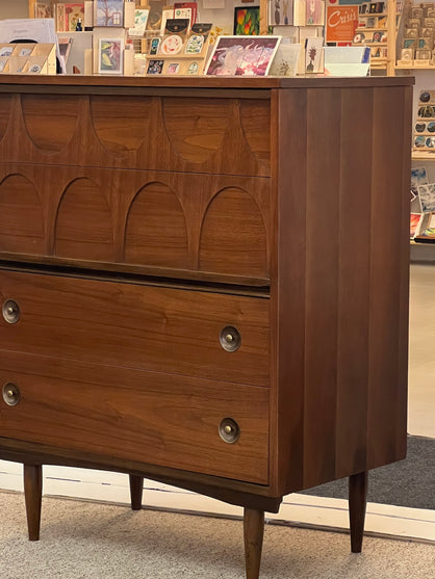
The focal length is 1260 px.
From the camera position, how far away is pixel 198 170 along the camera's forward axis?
2.62m

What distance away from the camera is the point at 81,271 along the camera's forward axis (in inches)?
112

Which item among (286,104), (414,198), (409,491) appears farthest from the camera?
(414,198)

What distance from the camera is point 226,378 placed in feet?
8.58

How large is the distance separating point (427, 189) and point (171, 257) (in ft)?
20.9

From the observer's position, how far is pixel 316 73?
5.82 m

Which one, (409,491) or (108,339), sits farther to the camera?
(409,491)

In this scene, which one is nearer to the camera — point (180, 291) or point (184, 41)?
point (180, 291)

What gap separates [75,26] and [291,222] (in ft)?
23.7

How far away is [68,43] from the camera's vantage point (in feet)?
17.3

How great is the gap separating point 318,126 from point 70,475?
4.70ft

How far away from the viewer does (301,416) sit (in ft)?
8.54

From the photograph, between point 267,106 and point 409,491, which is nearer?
point 267,106

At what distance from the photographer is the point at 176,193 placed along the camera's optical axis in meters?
2.66

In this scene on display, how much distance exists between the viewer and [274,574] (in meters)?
2.80

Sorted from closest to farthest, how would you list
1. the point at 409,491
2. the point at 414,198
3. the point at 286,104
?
the point at 286,104 < the point at 409,491 < the point at 414,198

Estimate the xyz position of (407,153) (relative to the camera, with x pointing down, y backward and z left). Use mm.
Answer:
(-303, -2818, -423)

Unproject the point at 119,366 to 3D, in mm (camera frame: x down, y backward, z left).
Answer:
(169, -2770, 216)

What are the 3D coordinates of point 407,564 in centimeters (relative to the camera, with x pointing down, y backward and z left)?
(62, -284, -43)

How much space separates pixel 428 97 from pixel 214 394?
6.51 m

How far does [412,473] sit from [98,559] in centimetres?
113

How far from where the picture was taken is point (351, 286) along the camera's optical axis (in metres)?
2.71

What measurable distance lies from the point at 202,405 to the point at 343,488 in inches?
38.2
